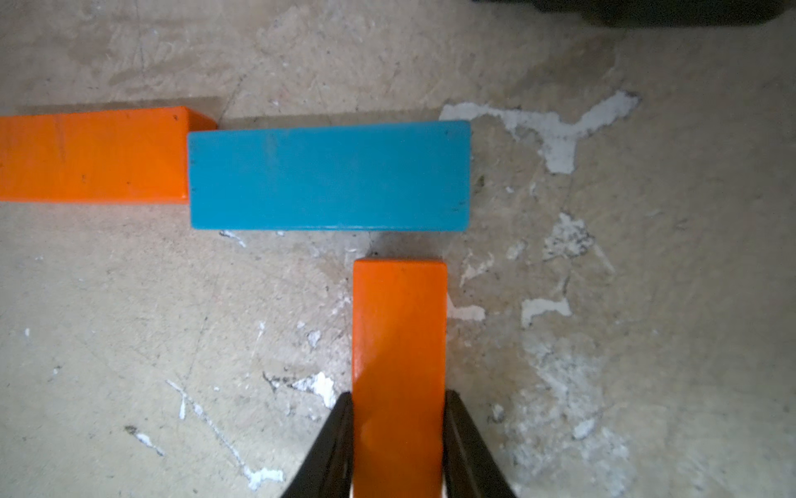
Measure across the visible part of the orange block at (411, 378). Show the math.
Real span ≈ 2.8 cm
Edge pixels: (352, 378), (444, 379)
Span in pixels = sqrt((444 - 352)^2 + (379 - 378)^2) = 92 px
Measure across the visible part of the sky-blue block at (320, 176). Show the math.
Real span ≈ 8.9 cm
Edge pixels: (189, 176), (469, 176)
Span in pixels = 469 - 189 = 280 px
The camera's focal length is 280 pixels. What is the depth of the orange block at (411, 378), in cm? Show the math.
Distance from the camera = focal length * real span / span in pixels = 280 * 2.8 / 92 = 8.5 cm
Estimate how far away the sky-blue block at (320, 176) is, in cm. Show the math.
Distance from the camera = focal length * real span / span in pixels = 280 * 8.9 / 280 = 8.9 cm
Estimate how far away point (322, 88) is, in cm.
9.9
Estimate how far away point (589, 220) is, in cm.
8.9
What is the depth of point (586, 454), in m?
0.093
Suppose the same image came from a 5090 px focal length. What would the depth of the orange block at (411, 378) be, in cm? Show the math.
Distance from the camera = focal length * real span / span in pixels = 5090 * 2.8 / 92 = 154.9 cm
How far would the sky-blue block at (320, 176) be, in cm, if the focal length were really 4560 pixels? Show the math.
Distance from the camera = focal length * real span / span in pixels = 4560 * 8.9 / 280 = 144.9 cm
